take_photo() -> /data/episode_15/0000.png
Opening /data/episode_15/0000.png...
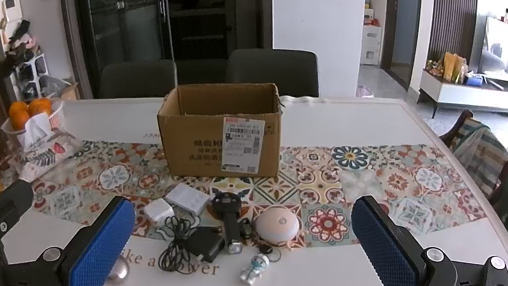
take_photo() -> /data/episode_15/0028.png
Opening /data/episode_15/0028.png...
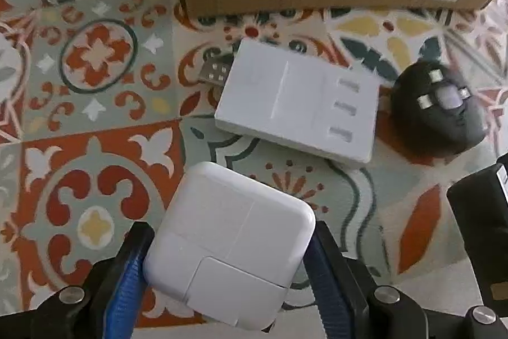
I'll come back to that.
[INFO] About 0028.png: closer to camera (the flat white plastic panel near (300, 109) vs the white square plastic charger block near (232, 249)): white square plastic charger block
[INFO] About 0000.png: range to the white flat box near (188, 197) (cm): 48
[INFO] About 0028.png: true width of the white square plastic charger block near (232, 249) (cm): 4
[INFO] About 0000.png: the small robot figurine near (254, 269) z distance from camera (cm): 34
